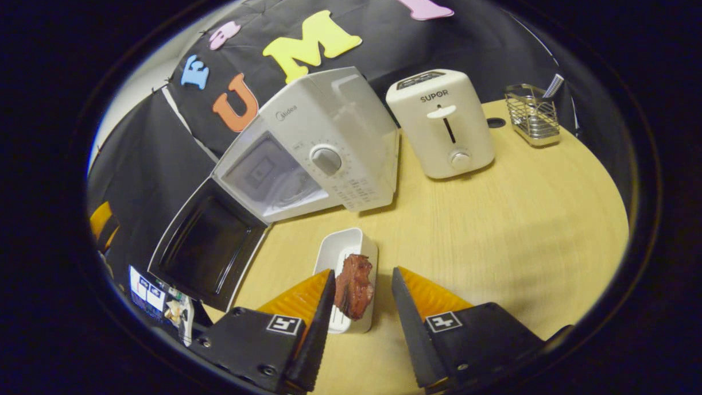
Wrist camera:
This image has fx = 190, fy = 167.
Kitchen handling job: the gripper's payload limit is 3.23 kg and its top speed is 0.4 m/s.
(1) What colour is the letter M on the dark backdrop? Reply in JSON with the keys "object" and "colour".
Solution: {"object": "letter M", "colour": "yellow"}
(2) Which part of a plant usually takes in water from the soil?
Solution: The roots usually take in water from the soil.
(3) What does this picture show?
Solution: A fisheye view shows a two-fingered gripper near a white container holding a reddish-brown item, with a microwave, a toaster and a wire basket on a wooden table.
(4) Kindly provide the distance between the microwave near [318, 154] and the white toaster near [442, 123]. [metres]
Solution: Estimated: 0.163 m.
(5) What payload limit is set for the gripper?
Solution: The gripper's payload limit is 3.23 kg.
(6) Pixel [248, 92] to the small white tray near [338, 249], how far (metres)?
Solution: roughly 0.839 m
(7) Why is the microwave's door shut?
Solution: It isn't shut; the door is open.
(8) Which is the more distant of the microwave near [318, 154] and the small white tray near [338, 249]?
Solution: My answer is the small white tray.
